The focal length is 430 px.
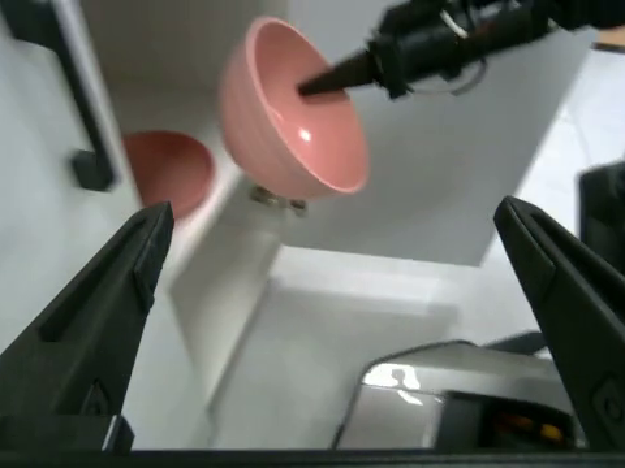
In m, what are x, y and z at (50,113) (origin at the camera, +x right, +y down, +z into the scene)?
(-0.137, -0.063, 0.222)

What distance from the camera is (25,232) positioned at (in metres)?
0.214

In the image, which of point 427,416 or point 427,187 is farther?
point 427,187

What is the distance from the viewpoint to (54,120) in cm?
22.5

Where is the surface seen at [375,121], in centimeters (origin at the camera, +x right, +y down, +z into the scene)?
(9.8, -17.3, 66.4)

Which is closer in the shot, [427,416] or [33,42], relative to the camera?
[33,42]

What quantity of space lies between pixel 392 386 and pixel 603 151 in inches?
50.80

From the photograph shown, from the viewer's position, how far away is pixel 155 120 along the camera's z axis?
0.644 m

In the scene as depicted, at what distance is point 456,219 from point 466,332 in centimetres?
25.1

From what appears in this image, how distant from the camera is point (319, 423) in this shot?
2.365 ft

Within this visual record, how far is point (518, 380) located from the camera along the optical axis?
0.540 m

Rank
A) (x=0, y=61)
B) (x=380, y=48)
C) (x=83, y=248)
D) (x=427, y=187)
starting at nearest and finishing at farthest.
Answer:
(x=0, y=61), (x=83, y=248), (x=380, y=48), (x=427, y=187)

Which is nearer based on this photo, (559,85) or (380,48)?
(380,48)

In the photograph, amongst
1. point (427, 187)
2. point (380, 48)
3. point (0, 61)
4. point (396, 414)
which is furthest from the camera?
point (427, 187)

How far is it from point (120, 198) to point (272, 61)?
20.1cm

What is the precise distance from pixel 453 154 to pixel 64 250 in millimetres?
592

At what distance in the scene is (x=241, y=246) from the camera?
84.2 centimetres

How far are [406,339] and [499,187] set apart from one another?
34.0 centimetres

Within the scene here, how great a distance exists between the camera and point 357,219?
796 mm

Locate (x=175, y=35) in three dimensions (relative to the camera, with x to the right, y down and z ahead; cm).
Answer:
(-20.2, -29.3, 63.1)

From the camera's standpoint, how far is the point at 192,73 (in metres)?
0.666

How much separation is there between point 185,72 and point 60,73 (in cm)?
47.7

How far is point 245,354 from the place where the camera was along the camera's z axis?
813 millimetres
